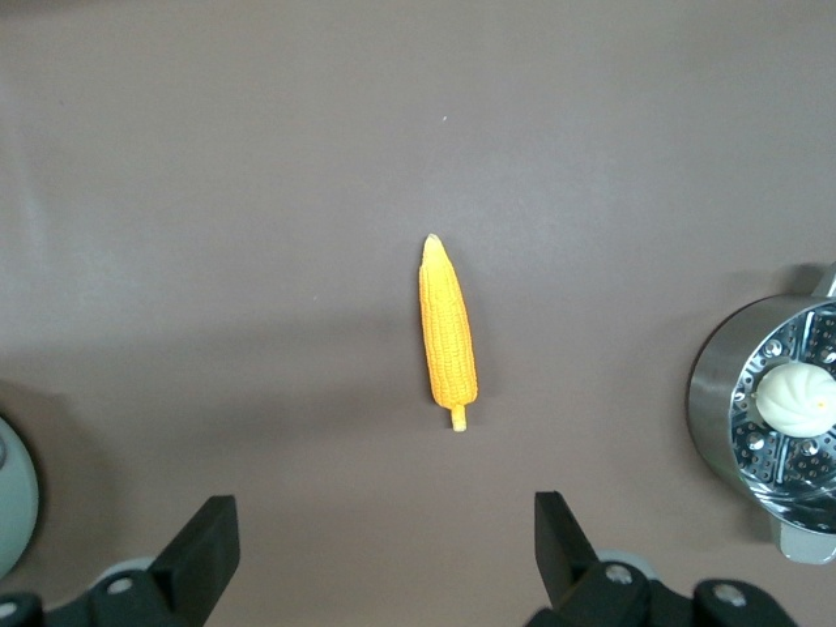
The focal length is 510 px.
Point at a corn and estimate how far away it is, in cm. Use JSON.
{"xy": [448, 345], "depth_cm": 51.1}
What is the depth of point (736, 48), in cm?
52.2
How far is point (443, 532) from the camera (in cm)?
57.3
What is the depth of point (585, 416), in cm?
56.1
